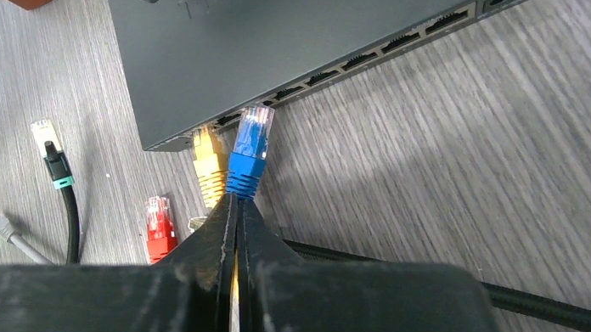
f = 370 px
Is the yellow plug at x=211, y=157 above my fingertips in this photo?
yes
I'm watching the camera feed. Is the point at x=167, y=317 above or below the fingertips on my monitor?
below
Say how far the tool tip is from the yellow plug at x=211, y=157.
2.4 centimeters
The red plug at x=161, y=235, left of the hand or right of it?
left
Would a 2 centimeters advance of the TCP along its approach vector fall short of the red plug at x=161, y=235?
no
